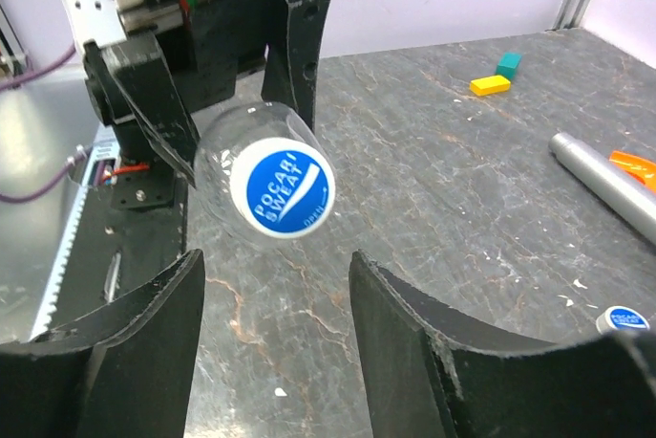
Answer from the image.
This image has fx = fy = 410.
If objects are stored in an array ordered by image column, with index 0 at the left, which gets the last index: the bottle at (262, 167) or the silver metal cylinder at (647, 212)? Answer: The silver metal cylinder
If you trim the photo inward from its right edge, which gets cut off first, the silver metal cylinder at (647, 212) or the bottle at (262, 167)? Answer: The silver metal cylinder
